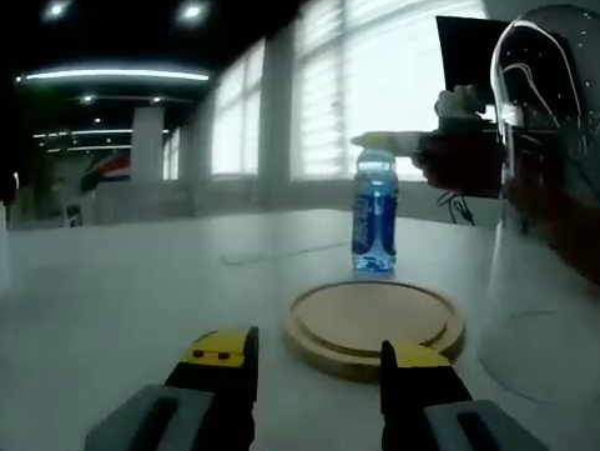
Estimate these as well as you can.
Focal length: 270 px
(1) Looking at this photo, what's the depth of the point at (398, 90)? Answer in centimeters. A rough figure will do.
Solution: 147
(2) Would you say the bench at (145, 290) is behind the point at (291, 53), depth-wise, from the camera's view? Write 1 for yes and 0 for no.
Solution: 0
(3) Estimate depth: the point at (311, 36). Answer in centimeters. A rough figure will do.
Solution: 202
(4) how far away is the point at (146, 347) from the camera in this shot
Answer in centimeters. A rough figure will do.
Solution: 19
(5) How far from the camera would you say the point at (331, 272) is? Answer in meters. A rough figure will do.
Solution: 0.42
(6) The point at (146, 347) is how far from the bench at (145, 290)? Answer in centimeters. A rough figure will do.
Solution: 16
